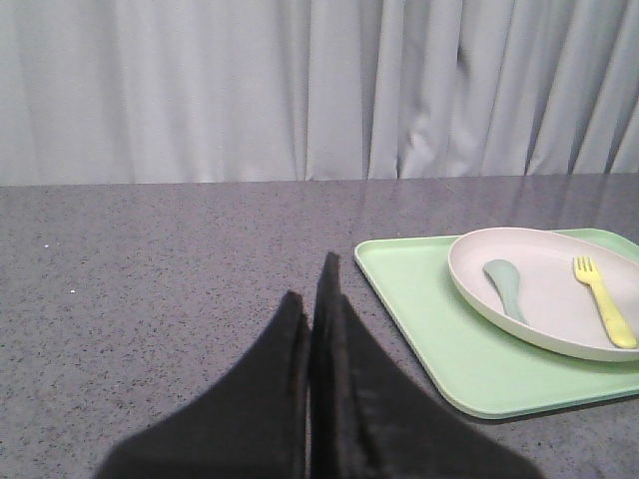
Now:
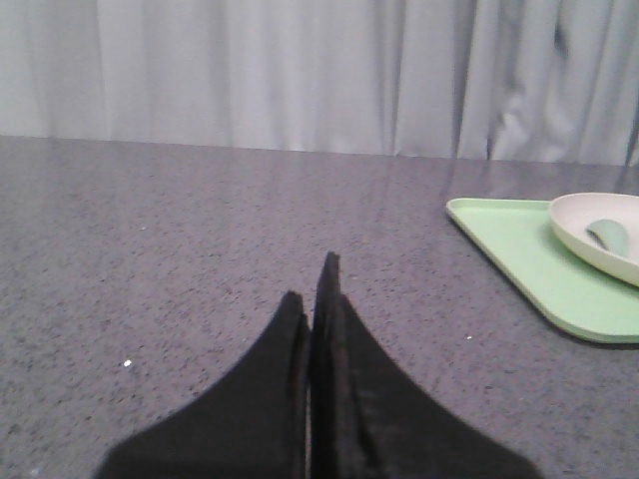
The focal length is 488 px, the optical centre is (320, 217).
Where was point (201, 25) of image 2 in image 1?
[86, 57]
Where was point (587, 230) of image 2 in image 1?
[483, 270]
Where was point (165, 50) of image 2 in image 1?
[47, 85]
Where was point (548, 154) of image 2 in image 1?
[454, 169]
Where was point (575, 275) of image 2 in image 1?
[470, 331]
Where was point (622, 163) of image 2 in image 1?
[521, 173]
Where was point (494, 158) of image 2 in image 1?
[404, 176]
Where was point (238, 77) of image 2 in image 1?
[134, 109]
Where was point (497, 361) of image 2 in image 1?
hidden
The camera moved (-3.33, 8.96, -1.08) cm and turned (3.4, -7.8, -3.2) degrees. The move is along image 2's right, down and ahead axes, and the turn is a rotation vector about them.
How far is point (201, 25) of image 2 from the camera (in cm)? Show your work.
In image 1: (86, 57)
Lens distortion: small
With the camera's turn undone = (86, 57) rotated by (-3.4, 7.8, 3.2) degrees = (174, 86)
Disparity in y = 86 - 25 = 61 px
Pixels from centre = 86 - 217 = -131 px
Depth = (focal length * move down - pixels from centre * move ahead) / disparity = (488 * 8.96 - (-131) * (-1.08)) / 61 = (4372.48 - 141.48) / 61 = 4231 / 61 = 69.4 cm
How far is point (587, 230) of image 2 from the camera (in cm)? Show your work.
In image 1: (483, 270)
Lens distortion: small
With the camera's turn undone = (483, 270) rotated by (-3.4, 7.8, 3.2) degrees = (558, 315)
Disparity in y = 315 - 230 = 85 px
Pixels from centre = 315 - 217 = 98 px
Depth = (focal length * move down - pixels from centre * move ahead) / disparity = (488 * 8.96 - 98 * (-1.08)) / 85 = (4372.48 - (-105.84)) / 85 = 4478.32 / 85 = 52.7 cm
